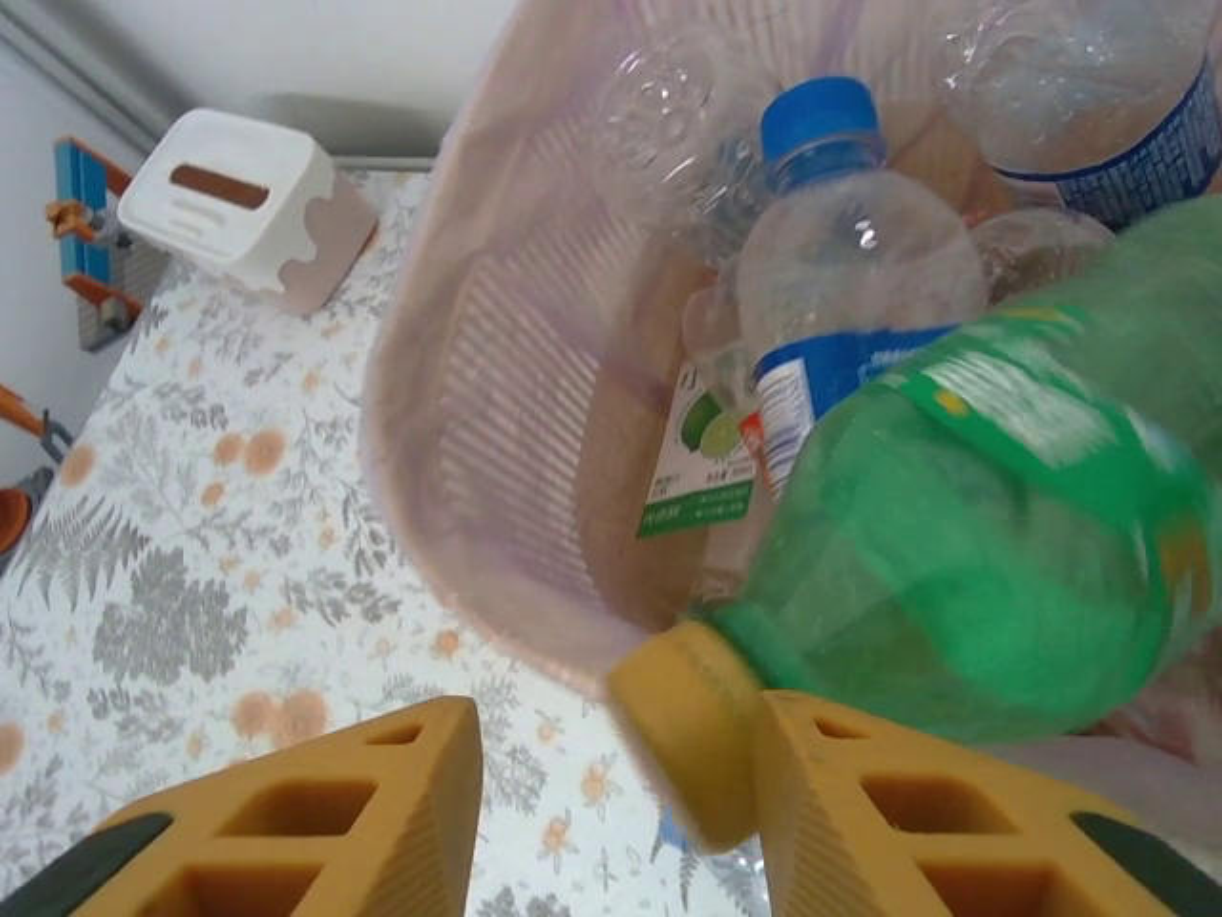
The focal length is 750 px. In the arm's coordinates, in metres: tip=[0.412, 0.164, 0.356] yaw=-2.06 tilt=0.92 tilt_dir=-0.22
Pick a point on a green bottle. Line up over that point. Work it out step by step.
Green bottle: at (990, 553)
Where the gripper would land: (620, 731)
Gap right in the image ≈ 0.047 m
Gap up in the image ≈ 0.020 m
Image right, in the arm's axes = (cos(yaw), sin(yaw)) = (cos(-2.06), sin(-2.06)) = (-0.470, -0.883)
Image up, in the arm's axes = (-sin(yaw), cos(yaw)) = (0.883, -0.470)
Move = gap right * image right + gap up * image up = 0.047 * (-0.470, -0.883) + 0.020 * (0.883, -0.470) = (-0.004, -0.051) m
Goal = tip + move = (0.412, 0.164) + (-0.004, -0.051) = (0.408, 0.113) m
Length of the move = sqrt((-0.004)^2 + (-0.051)^2) = 0.051 m
Lined up to begin with (within 0.02 m)? 0.051 >= 0.02, so no
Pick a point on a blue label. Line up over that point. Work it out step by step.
Blue label: at (1173, 163)
Where the gripper would land: (620, 731)
Gap right in the image ≈ 0.127 m
Gap up in the image ≈ 0.151 m
Image right, in the arm's axes = (cos(yaw), sin(yaw)) = (cos(-2.06), sin(-2.06)) = (-0.470, -0.883)
Image up, in the arm's axes = (-sin(yaw), cos(yaw)) = (0.883, -0.470)
Move = gap right * image right + gap up * image up = 0.127 * (-0.470, -0.883) + 0.151 * (0.883, -0.470) = (0.074, -0.183) m
Goal = tip + move = (0.412, 0.164) + (0.074, -0.183) = (0.486, -0.019) m
Length of the move = sqrt(0.074^2 + (-0.183)^2) = 0.197 m
Lined up to begin with (within 0.02 m)? 0.197 >= 0.02, so no
